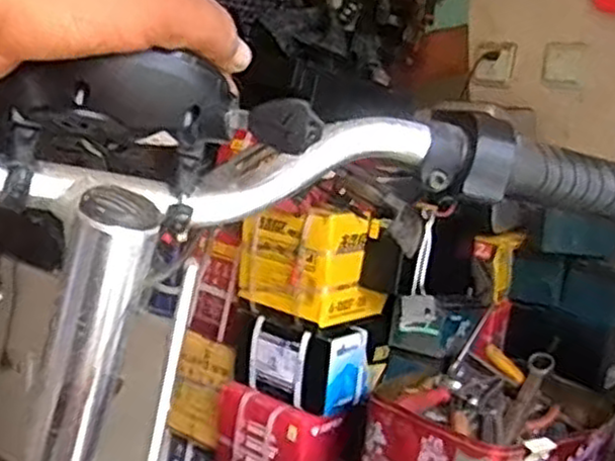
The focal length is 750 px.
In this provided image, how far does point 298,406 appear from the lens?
1.220m

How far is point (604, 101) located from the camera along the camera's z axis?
1.491 m

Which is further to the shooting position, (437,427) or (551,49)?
(551,49)

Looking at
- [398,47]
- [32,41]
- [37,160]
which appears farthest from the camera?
[398,47]

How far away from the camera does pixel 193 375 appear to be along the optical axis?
57.60 inches

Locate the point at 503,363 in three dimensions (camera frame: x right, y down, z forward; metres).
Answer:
(0.332, 0.226, 1.257)

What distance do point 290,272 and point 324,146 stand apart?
2.850 ft

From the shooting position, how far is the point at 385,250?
1.214m

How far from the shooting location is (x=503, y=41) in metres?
1.607

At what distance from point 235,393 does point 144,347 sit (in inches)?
13.34

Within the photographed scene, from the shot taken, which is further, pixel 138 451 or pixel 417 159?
pixel 138 451

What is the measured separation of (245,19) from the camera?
1.827 metres

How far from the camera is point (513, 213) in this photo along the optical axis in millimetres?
1452

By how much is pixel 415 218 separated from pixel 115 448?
133.3 centimetres

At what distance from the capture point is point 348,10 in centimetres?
173.2

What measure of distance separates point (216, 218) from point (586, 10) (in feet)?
4.420

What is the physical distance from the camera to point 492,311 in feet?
4.472

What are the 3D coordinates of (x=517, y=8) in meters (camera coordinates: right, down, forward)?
(0.449, -0.475, 1.583)

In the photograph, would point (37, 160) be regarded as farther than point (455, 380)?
No

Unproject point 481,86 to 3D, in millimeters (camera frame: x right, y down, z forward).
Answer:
(386, -319, 1642)

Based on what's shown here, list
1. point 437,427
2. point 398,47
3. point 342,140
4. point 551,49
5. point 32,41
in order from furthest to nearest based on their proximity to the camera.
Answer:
point 398,47 > point 551,49 > point 437,427 > point 342,140 > point 32,41

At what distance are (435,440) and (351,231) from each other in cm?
35.8

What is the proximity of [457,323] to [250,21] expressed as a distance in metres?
0.932
